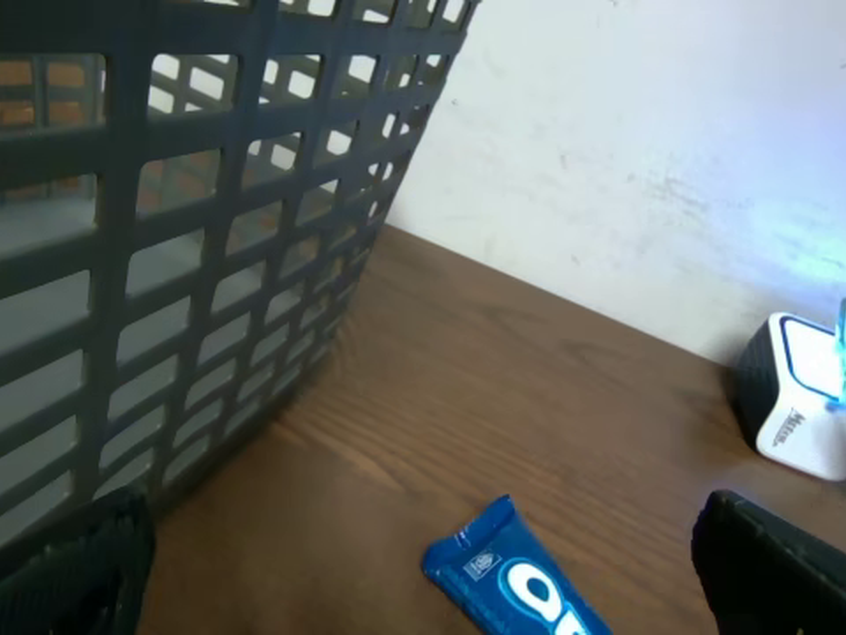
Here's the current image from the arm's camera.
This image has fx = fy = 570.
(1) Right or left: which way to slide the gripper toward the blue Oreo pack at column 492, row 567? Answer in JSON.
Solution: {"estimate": "right"}
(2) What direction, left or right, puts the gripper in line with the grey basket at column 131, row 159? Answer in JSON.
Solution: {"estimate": "left"}
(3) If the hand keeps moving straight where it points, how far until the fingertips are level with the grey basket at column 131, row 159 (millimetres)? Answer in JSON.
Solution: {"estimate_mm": 49}
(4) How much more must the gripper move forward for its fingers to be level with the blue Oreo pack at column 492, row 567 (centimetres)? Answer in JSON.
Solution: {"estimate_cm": 12.4}
